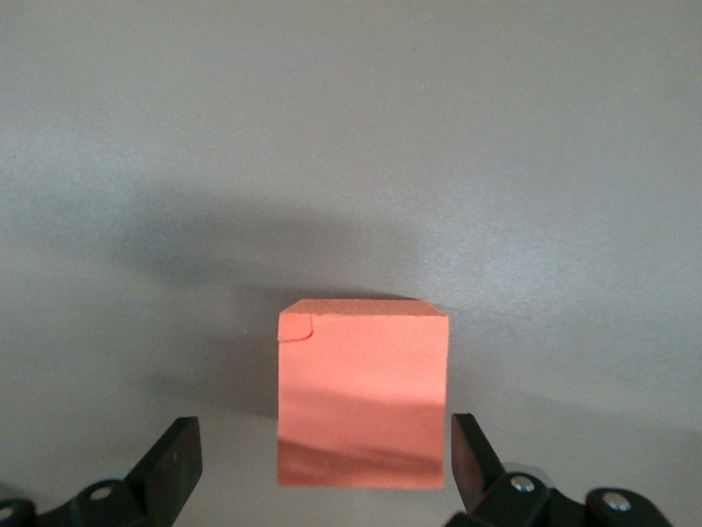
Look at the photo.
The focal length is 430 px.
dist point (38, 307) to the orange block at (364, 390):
17.1 centimetres
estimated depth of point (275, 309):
20.6 centimetres
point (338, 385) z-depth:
14.9 centimetres
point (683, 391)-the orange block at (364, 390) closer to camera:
the orange block at (364, 390)
